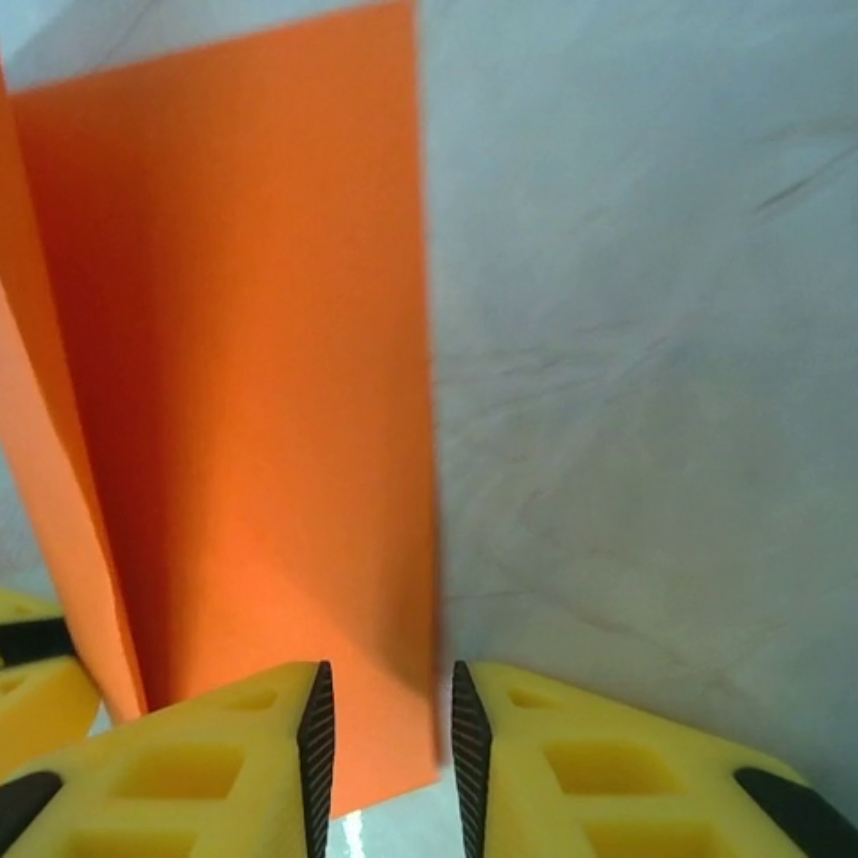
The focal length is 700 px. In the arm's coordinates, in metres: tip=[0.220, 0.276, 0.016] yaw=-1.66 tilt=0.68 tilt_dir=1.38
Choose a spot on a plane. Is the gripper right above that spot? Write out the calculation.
Plane: pixel (249, 395)
Going straight down, the gripper lands at: (426, 665)
Error right in the picture ≈ -0.031 m
Error up in the picture ≈ 0.033 m
Picture right, in the arm's axes = (cos(yaw), sin(yaw)) = (cos(-1.66), sin(-1.66)) = (-0.089, -0.996)
Picture up, in the arm's axes = (-sin(yaw), cos(yaw)) = (0.996, -0.089)
Move = error right * picture right + error up * picture up = -0.031 * (-0.089, -0.996) + 0.033 * (0.996, -0.089) = (0.036, 0.028) m
New position = tip + move = (0.220, 0.276) + (0.036, 0.028) = (0.256, 0.304) m
Length of the move = sqrt(0.036^2 + 0.028^2) = 0.046 m
Lined up (within 0.02 m)? 0.046 >= 0.02, so no
